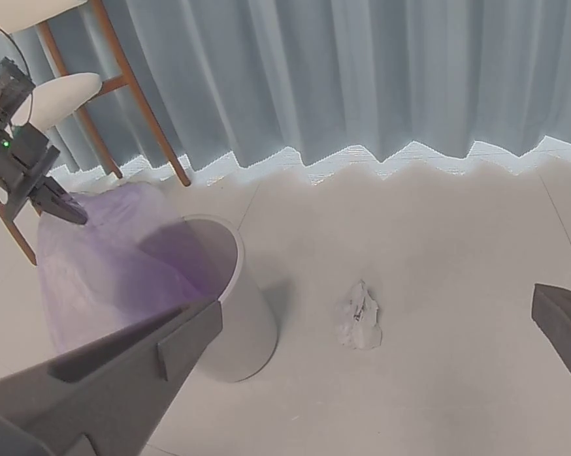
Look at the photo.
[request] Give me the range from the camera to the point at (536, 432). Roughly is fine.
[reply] 0.41 m
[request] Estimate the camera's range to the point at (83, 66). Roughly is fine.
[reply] 0.98 m
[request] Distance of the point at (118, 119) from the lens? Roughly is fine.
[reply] 1.14 m
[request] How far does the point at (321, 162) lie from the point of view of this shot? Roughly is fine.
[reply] 1.04 m
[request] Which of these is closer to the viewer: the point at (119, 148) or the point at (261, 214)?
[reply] the point at (261, 214)
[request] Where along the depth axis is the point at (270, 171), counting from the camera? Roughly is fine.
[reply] 1.08 m
